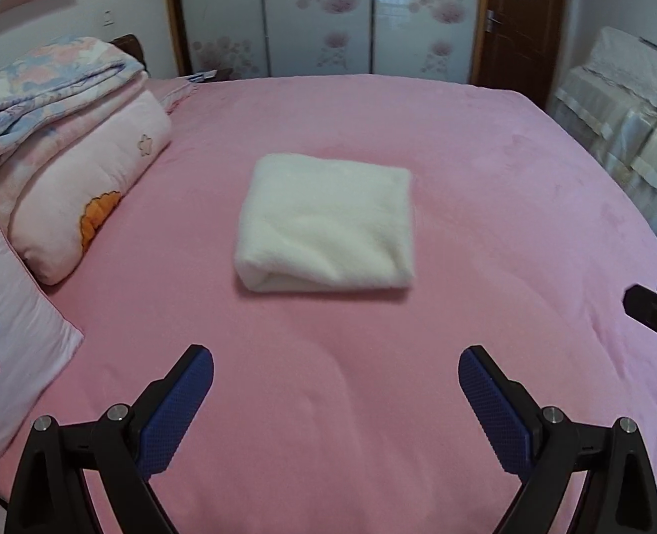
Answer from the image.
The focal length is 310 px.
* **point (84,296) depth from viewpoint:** 47 cm
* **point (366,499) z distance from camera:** 27 cm
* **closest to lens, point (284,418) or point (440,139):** point (284,418)
